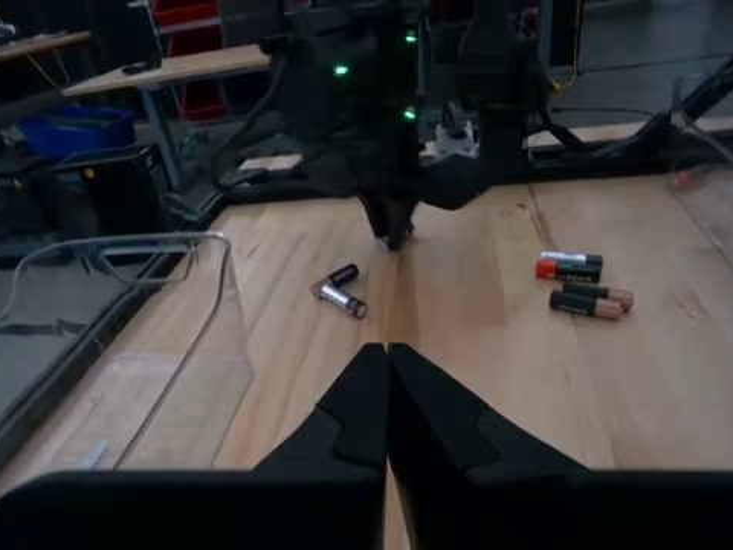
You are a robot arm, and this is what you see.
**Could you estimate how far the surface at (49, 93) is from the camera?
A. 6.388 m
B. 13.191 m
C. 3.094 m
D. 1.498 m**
C

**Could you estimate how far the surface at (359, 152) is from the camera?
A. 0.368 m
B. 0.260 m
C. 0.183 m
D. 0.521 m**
A

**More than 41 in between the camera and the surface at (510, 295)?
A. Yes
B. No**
B

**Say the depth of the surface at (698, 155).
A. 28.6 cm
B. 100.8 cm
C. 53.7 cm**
C

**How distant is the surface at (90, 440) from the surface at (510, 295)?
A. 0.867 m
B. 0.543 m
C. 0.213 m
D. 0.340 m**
D

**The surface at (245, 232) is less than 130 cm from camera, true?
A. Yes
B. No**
A

